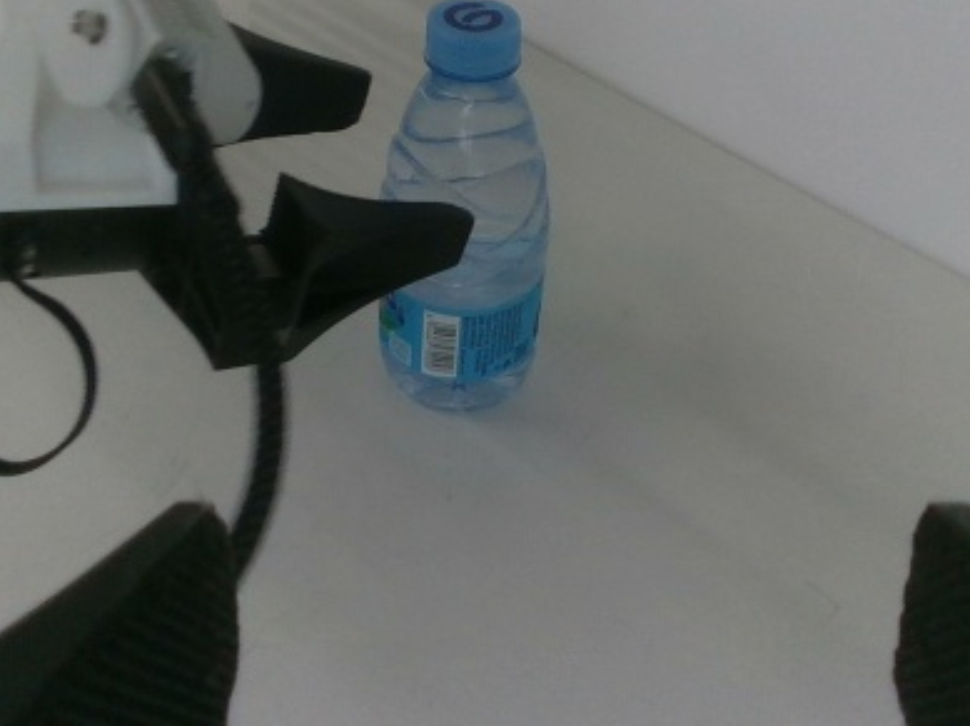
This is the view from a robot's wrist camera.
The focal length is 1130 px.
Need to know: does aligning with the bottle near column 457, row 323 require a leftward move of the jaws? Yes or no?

yes

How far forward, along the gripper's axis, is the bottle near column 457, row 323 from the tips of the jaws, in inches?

about 11.3 in

